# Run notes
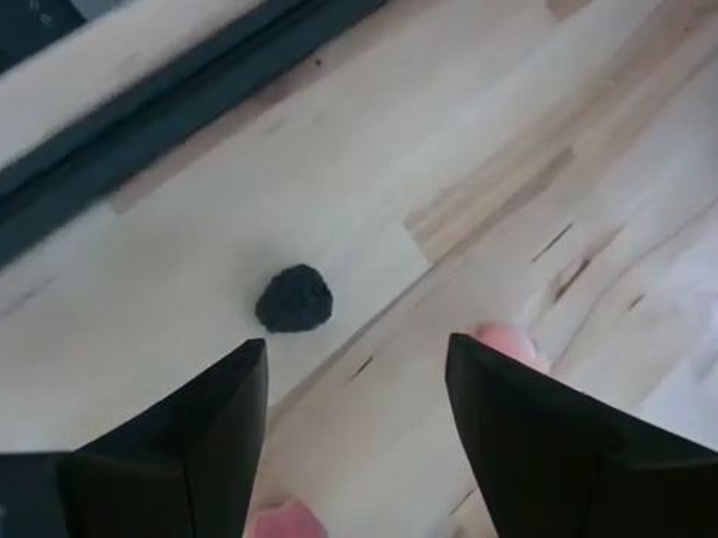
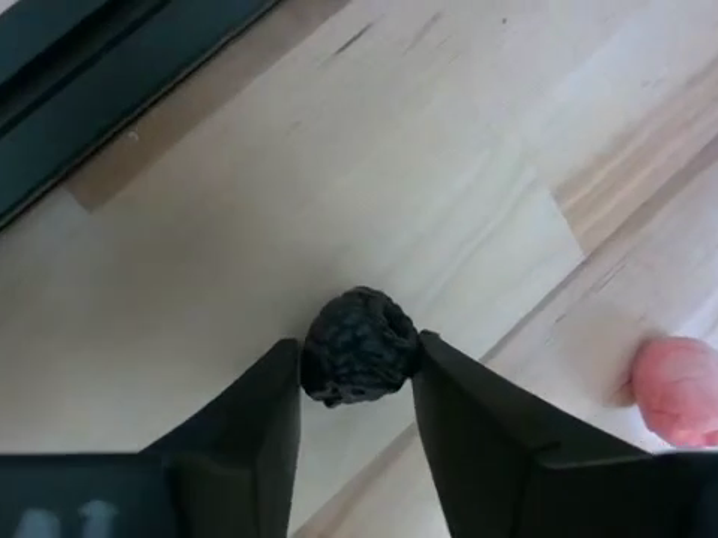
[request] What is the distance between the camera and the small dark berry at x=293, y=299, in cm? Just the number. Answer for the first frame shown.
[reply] 16.7
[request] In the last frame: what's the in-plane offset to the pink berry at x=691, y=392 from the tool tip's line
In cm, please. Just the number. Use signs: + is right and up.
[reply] [+8.7, -1.5]
